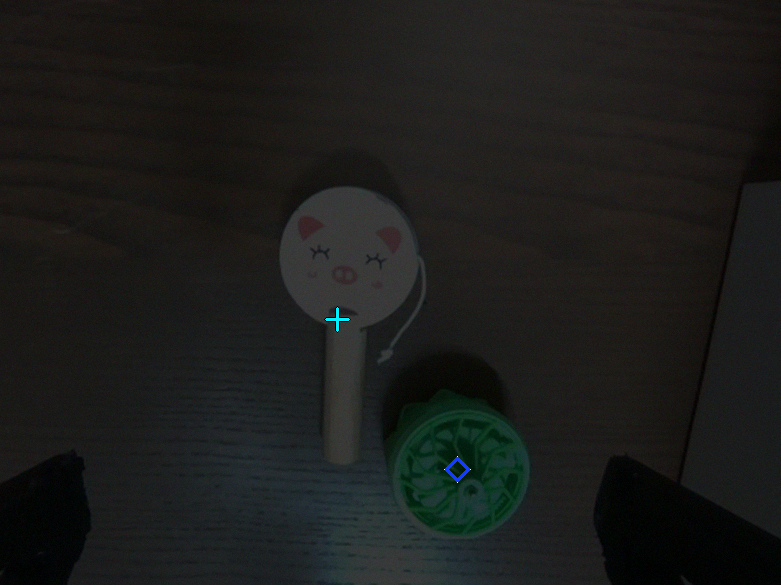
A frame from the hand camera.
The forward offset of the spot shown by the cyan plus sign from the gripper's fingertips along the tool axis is 9.7 centimeters.
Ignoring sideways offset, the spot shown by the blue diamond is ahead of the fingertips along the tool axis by 7.4 centimeters.
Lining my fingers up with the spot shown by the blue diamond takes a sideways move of 4.5 centimeters to the right.
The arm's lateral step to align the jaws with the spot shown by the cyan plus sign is 0.2 centimeters to the right.
